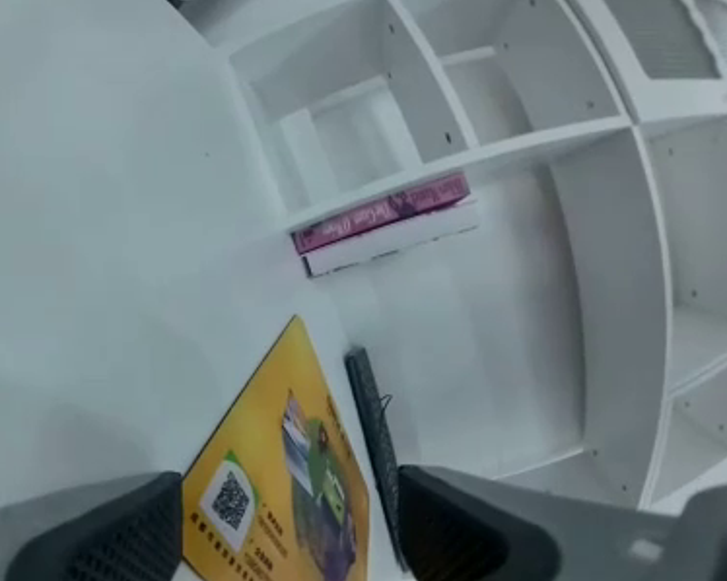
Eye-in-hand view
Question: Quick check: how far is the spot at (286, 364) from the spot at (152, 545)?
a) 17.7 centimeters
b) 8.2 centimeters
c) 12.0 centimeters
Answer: a

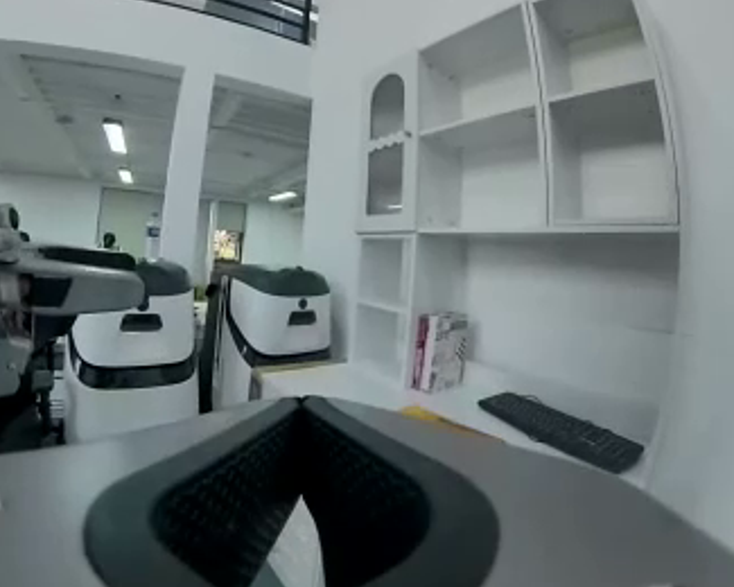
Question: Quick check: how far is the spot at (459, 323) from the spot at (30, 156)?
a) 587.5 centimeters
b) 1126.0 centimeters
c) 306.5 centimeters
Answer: a

